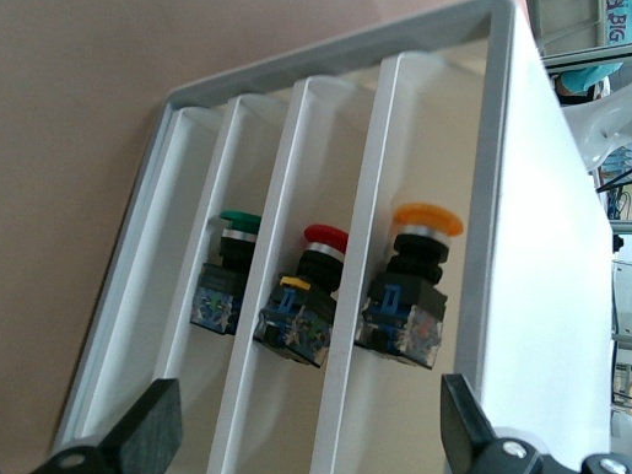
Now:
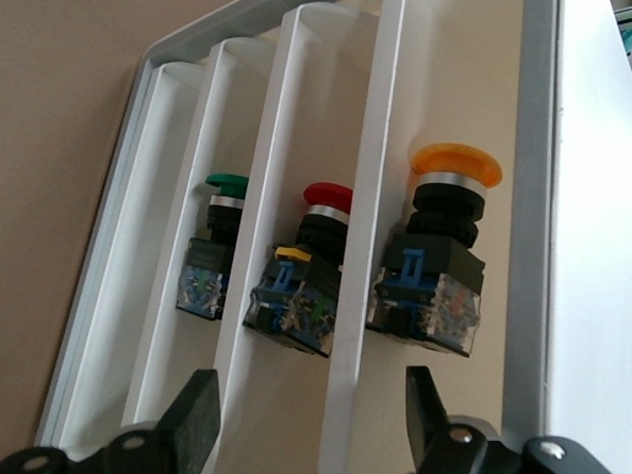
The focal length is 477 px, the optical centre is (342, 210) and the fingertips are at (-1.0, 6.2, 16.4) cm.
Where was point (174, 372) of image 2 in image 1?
[185, 377]
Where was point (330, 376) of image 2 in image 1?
[325, 382]
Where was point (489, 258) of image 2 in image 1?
[450, 292]
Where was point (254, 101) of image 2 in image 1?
[261, 144]
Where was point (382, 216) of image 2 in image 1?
[369, 258]
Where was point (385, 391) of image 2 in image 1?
[367, 395]
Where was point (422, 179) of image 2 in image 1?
[402, 229]
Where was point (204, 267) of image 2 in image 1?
[216, 289]
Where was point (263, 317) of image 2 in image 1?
[269, 333]
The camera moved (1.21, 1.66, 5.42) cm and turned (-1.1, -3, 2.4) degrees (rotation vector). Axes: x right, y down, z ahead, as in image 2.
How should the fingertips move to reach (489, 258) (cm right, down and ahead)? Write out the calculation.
In image 1: (450, 292)
Lens distortion: small
Corrected for the turn = (450, 292) rotated by (1.1, 3, -2.4) degrees = (479, 278)
Disparity in y = 278 - 258 = 20 px
Pixels from centre = 278 - 210 = 68 px
Depth = (focal length * move down - pixels from centre * move ahead) / disparity = (477 * 1.66 - 68 * 5.42) / 20 = (791.82 - 368.56) / 20 = 423.26 / 20 = 21.2 cm
Right of the camera = (x - centre x) * depth / focal length = (489 - 342) * 21.2 / 477 = 6.5 cm
Down from the camera = (y - centre y) * depth / focal length = (258 - 210) * 21.2 / 477 = 2.1 cm
Offset = (right, down, depth) - fingertips = (6.5, 2.1, 21.2) - (-1.0, 6.2, 16.4) = (7.5, -4.1, 4.8) cm
Between the fingers? no
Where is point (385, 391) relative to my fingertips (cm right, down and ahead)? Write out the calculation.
In image 1: (367, 395)
Lens distortion: small, but the point shifts too little to triangulate reliably
Depth by eye: about 17.6 cm
Right of the camera = (x - centre x) * depth / focal length = (385 - 342) * 17.6 / 477 = 1.6 cm
Down from the camera = (y - centre y) * depth / focal length = (391 - 210) * 17.6 / 477 = 6.7 cm
Offset = (right, down, depth) - fingertips = (1.6, 6.7, 17.6) - (-1.0, 6.2, 16.4) = (2.6, 0.5, 1.2) cm
Between the fingers? maybe
